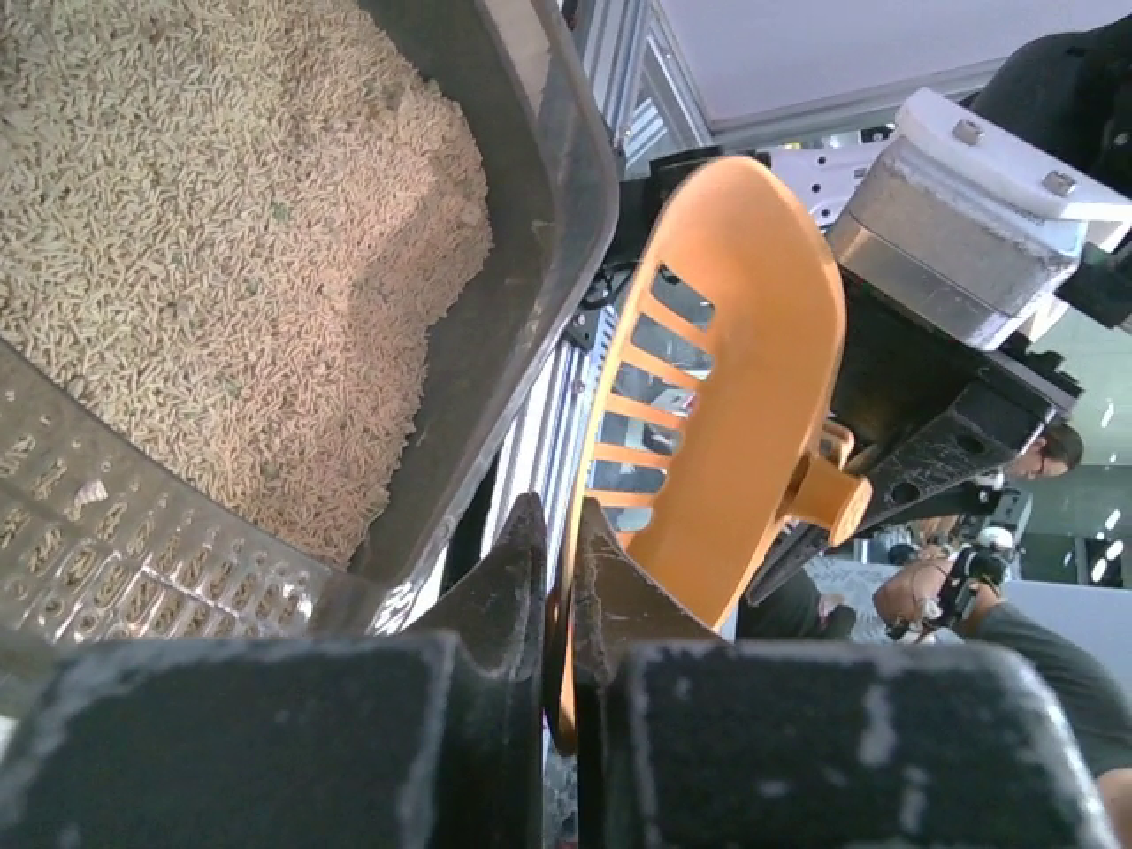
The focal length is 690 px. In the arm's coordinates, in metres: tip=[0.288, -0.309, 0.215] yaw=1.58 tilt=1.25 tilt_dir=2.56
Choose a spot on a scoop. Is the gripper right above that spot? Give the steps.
Scoop: at (726, 372)
Going straight down, the gripper lands at: (201, 493)
Offset right in the image ~ 0.055 m
Offset up in the image ~ 0.034 m
Image right, in the arm's axes = (cos(yaw), sin(yaw)) = (cos(1.58), sin(1.58)) = (-0.009, 1.000)
Image up, in the arm's axes = (-sin(yaw), cos(yaw)) = (-1.000, -0.009)
Move = offset right * image right + offset up * image up = 0.055 * (-0.009, 1.000) + 0.034 * (-1.000, -0.009) = (-0.034, 0.055) m
Goal = tip + move = (0.288, -0.309) + (-0.034, 0.055) = (0.254, -0.254) m
Distance to move = sqrt((-0.034)**2 + 0.055**2) = 0.065 m
Lined up (within 0.02 m)? 0.065 >= 0.02, so no
